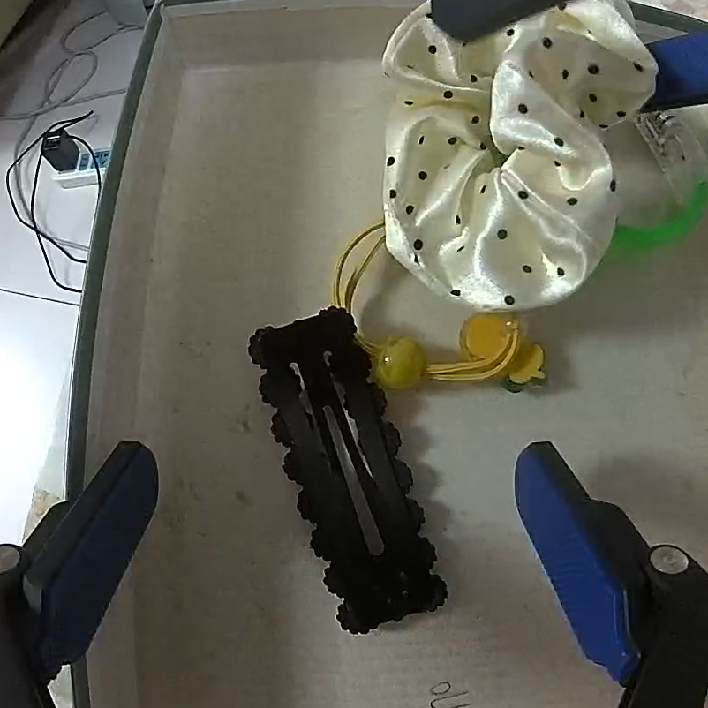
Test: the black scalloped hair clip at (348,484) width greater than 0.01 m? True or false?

true

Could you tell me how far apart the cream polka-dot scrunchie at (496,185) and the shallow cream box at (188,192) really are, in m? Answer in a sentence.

Between the cream polka-dot scrunchie at (496,185) and the shallow cream box at (188,192), the distance is 0.095 m.

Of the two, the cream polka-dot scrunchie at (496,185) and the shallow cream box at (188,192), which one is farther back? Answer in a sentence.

Of the cream polka-dot scrunchie at (496,185) and the shallow cream box at (188,192), the more remote from the camera is the shallow cream box.

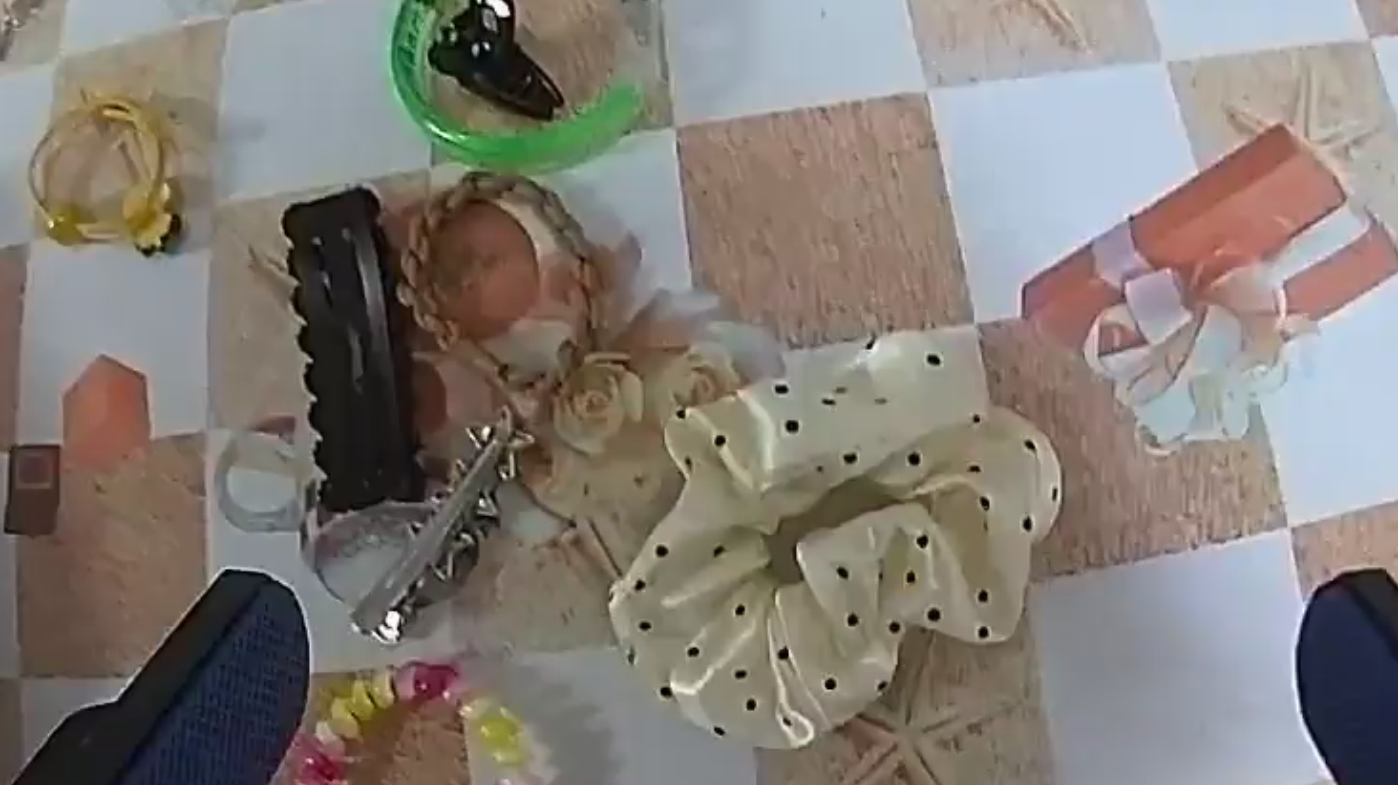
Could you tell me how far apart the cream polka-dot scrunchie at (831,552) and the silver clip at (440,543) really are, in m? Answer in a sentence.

Between the cream polka-dot scrunchie at (831,552) and the silver clip at (440,543), the distance is 0.094 m.

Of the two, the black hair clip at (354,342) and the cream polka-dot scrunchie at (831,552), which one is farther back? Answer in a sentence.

Of the black hair clip at (354,342) and the cream polka-dot scrunchie at (831,552), the more remote from the camera is the black hair clip.

